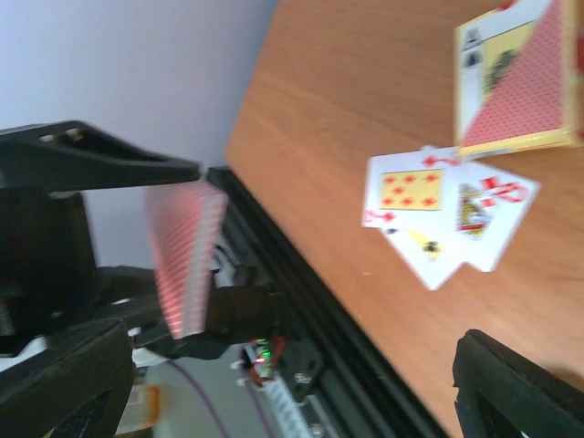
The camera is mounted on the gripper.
does the tool need to go right to center on the yellow card box at pixel 517,59
Yes
how much further does the gripper need to advance to be level with the yellow card box at pixel 517,59
(in mm)
~162 millimetres
